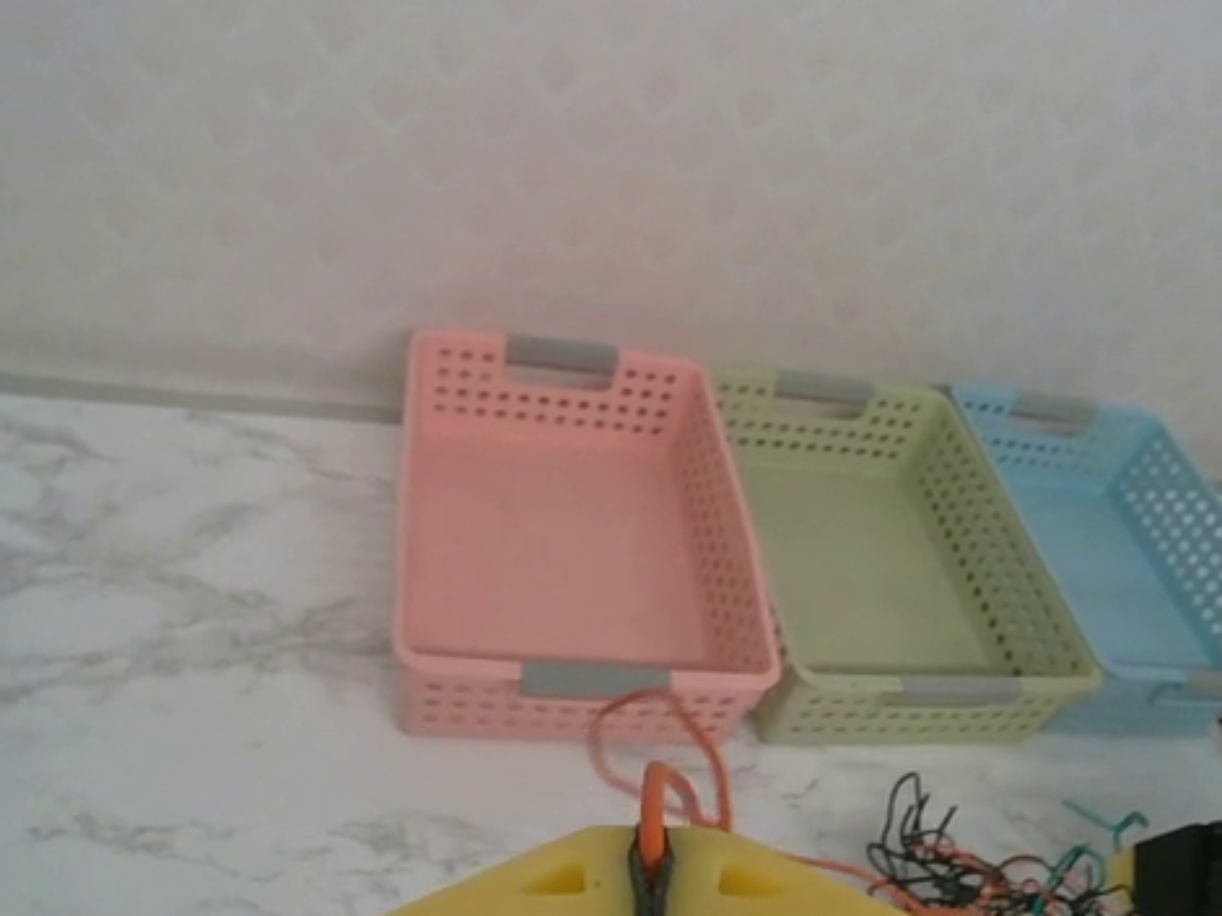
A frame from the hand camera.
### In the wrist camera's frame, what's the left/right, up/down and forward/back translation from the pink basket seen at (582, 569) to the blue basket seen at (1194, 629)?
47.9 cm to the right, 4.7 cm down, 11.4 cm forward.

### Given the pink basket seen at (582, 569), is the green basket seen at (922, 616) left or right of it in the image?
Right.

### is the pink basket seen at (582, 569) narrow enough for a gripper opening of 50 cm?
Yes.

